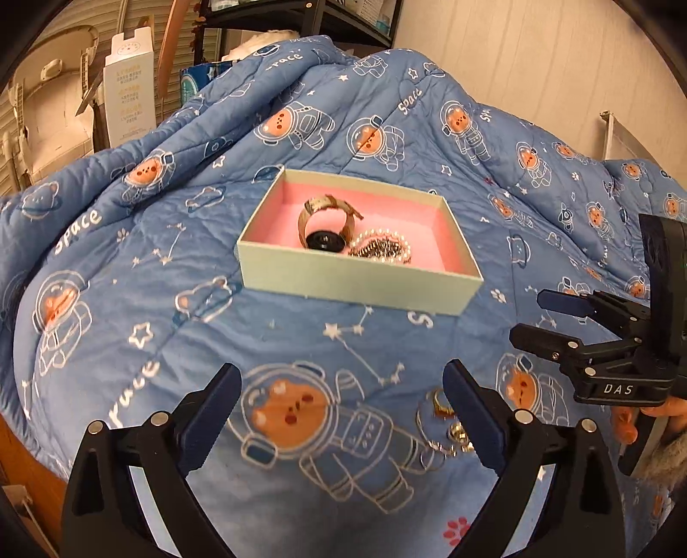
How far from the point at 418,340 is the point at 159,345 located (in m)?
0.201

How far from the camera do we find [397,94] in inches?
13.54

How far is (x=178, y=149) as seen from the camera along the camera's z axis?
0.258m

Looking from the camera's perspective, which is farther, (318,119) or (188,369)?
(318,119)

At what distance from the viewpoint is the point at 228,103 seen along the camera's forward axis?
28.1 centimetres

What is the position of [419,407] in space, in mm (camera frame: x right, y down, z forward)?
(53, 82, 164)

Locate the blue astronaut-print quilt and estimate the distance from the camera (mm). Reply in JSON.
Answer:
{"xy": [129, 266], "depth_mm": 192}

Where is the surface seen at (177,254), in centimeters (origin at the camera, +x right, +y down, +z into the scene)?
(-16.0, -3.4, 21.8)

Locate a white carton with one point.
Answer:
[129,86]

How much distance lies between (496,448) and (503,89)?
4.816 ft

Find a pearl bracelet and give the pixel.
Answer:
[382,247]

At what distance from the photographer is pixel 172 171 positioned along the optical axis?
0.867 ft

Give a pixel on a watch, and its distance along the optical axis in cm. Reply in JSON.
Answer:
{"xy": [325, 228], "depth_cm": 29.2}

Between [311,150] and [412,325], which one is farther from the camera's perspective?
[311,150]

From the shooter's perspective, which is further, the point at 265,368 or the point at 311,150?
the point at 311,150

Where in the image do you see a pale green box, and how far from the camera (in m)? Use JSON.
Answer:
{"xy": [357, 281], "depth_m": 0.205}

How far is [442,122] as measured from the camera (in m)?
0.390

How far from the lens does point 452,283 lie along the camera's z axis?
0.654 feet

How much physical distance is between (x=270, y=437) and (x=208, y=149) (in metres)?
0.351

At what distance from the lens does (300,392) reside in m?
0.158

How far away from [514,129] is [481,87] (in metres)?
0.838

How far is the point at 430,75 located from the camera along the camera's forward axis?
0.347 m
